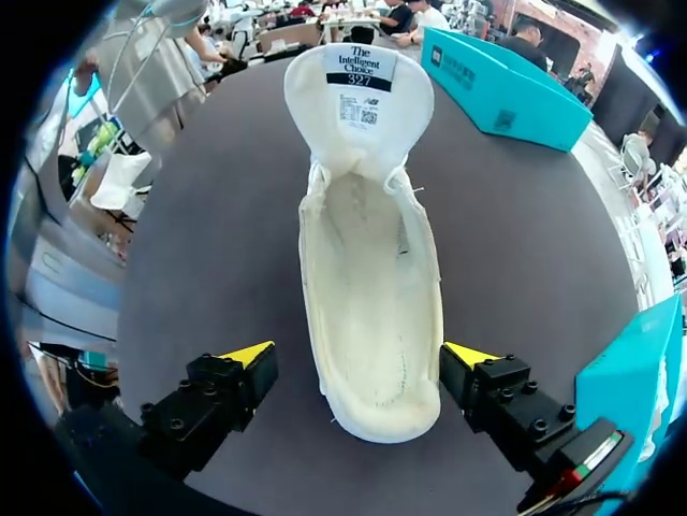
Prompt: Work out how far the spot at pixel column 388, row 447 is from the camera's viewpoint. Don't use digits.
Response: Fifteen centimetres.

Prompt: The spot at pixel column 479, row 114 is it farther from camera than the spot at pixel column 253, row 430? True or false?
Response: True.

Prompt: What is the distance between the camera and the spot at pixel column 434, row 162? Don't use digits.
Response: Twenty-seven centimetres.

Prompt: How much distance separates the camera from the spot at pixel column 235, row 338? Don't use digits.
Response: Nineteen centimetres.

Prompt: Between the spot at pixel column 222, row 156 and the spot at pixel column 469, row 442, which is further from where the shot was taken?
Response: The spot at pixel column 222, row 156.

